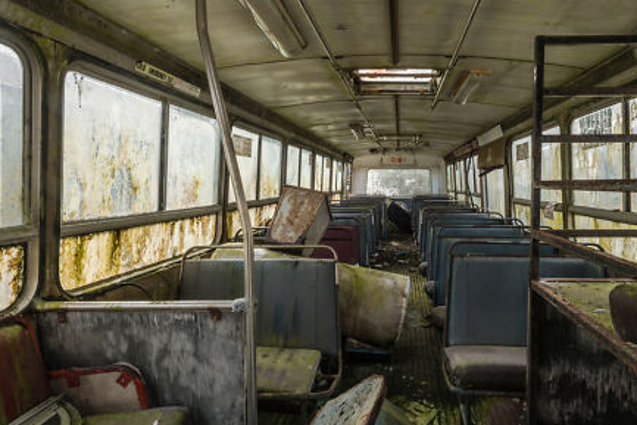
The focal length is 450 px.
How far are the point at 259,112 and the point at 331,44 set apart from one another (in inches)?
110

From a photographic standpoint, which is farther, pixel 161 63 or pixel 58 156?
pixel 161 63

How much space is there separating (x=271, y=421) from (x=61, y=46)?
9.00ft

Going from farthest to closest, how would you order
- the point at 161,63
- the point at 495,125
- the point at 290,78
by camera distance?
the point at 495,125
the point at 290,78
the point at 161,63

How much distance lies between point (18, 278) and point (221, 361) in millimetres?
1287

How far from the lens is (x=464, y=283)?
3.11m

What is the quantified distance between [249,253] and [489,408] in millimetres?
2126

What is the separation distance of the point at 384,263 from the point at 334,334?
513cm

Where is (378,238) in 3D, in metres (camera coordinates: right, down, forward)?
(1.53, 0.65, 10.90)

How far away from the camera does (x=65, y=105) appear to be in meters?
3.21

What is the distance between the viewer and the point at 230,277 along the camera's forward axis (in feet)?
12.3

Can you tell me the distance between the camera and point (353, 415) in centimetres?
178

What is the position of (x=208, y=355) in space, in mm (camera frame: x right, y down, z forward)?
(-590, 800, 2638)

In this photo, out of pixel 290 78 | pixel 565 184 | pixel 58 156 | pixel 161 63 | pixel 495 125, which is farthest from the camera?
pixel 495 125

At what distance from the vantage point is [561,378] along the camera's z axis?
2192mm

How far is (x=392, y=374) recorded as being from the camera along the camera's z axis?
3.75 metres

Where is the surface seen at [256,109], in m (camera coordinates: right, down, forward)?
(-0.76, -1.37, 6.27)

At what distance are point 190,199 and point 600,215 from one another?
4.12 meters

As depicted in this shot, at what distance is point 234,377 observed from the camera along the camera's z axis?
2.61 m

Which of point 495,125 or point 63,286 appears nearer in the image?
point 63,286

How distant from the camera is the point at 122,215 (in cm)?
383

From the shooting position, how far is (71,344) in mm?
2839

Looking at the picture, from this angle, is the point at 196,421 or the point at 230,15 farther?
the point at 230,15
